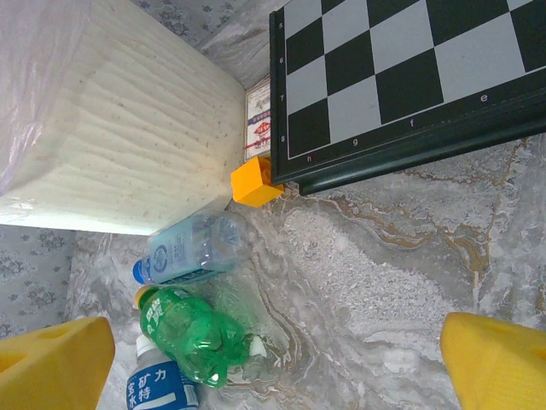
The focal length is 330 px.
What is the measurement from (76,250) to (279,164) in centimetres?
57.5

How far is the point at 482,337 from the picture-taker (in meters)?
0.076

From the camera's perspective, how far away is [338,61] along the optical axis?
257 mm

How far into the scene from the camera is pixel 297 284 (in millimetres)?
290

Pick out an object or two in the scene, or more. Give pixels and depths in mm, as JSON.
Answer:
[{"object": "small box", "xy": [258, 128], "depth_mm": 338}, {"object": "yellow cube", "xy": [256, 182], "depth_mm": 306}]

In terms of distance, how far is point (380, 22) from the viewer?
23.8cm

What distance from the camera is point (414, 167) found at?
0.791ft

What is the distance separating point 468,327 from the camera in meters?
0.081

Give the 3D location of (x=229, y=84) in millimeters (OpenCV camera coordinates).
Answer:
(-50, -132, 365)

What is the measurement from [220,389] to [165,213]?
0.181 m

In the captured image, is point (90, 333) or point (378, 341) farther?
point (378, 341)

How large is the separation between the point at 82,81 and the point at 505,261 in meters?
0.298

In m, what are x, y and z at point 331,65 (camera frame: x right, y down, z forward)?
(0.045, -0.110, 0.261)

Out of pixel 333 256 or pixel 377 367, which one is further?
pixel 333 256

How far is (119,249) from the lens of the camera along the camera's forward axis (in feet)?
1.762

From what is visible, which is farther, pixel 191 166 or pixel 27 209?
pixel 191 166

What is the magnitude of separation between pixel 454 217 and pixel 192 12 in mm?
459

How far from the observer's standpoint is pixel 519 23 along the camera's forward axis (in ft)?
0.581
